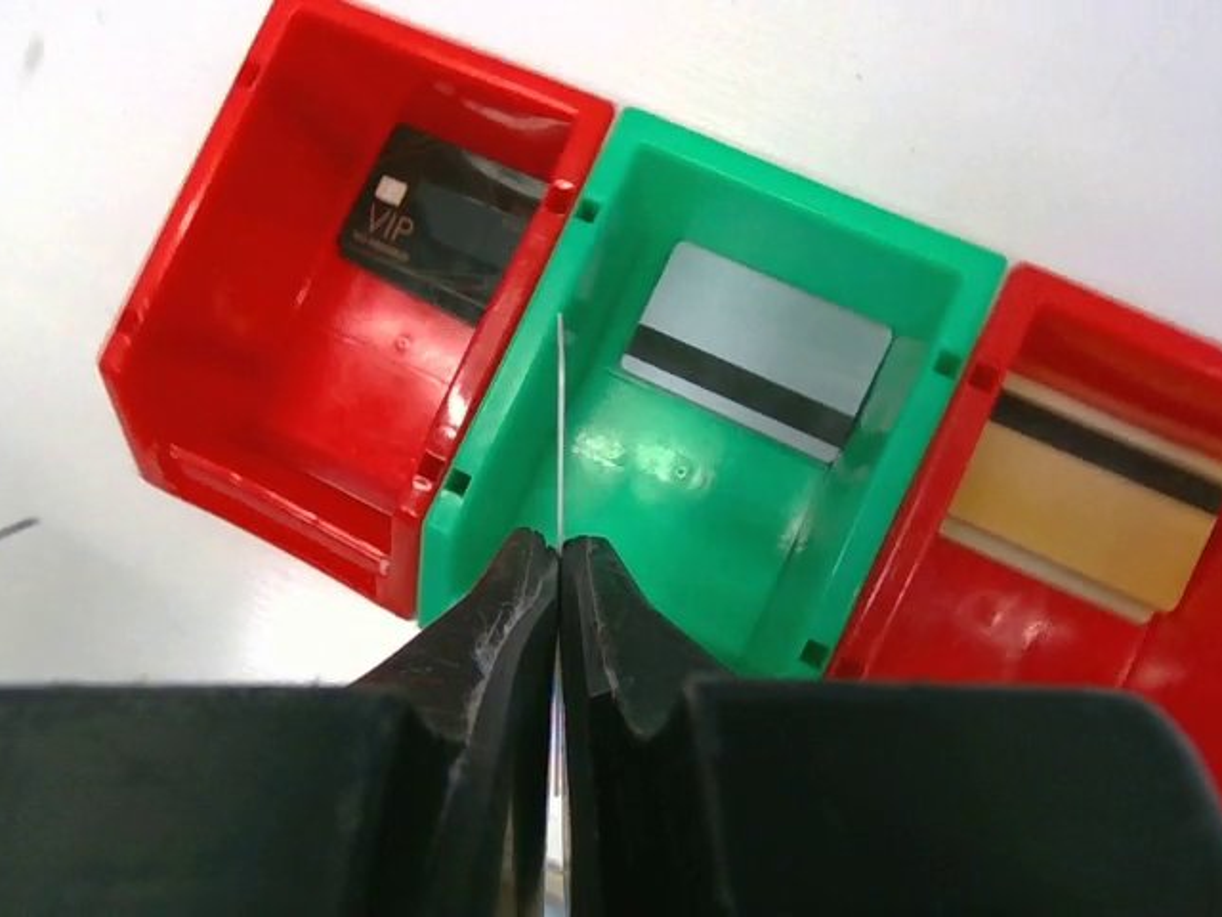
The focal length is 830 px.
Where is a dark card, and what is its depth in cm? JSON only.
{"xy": [440, 214], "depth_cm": 31.6}
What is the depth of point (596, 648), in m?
0.09
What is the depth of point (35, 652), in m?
0.34
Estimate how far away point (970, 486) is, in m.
0.28
